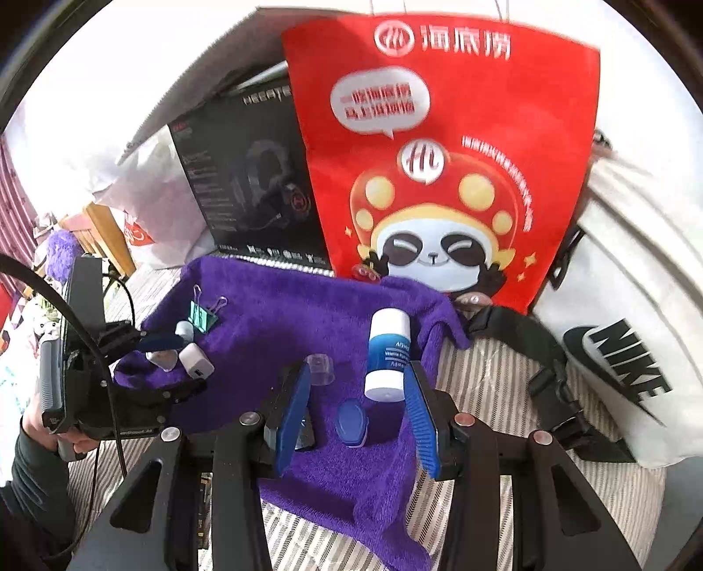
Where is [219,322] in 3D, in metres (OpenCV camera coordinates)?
(-0.167, 0.030, 0.294)

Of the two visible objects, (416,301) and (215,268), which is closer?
(416,301)

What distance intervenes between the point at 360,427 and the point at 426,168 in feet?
0.64

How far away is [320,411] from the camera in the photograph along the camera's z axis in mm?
215

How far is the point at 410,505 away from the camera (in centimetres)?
15.9

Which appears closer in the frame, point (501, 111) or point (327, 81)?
point (501, 111)

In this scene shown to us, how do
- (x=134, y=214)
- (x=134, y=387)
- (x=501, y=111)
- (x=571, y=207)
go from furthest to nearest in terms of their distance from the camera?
(x=134, y=214)
(x=134, y=387)
(x=571, y=207)
(x=501, y=111)

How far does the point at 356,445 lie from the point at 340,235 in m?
0.19

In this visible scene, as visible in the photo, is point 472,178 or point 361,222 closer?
point 472,178

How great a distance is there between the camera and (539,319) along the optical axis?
0.753 ft

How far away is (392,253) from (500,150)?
0.444ft

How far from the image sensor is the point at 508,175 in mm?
159

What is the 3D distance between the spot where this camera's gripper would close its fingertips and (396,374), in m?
0.08

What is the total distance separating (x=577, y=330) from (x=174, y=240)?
522 mm

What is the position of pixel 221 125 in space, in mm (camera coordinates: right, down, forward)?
(-146, -184, 218)

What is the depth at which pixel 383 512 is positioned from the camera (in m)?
0.13

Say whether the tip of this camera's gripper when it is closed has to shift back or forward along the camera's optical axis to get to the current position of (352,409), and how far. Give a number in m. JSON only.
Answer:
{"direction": "forward", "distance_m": 0.054}

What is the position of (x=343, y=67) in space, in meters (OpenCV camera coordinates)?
(-0.010, -0.165, 0.141)

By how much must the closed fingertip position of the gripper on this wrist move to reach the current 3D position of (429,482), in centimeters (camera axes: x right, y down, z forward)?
(5.6, 10.8, 4.0)

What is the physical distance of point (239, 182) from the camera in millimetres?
273

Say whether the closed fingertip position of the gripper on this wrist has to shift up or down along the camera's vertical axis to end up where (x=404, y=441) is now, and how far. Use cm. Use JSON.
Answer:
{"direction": "down", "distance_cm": 6.4}

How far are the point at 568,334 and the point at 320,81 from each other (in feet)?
0.98

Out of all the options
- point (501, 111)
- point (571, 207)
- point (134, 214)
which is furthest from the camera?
point (134, 214)

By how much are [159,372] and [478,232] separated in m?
0.37

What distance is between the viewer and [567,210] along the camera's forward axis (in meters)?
0.15

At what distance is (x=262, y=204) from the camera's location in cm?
29.0

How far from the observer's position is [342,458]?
0.19 m
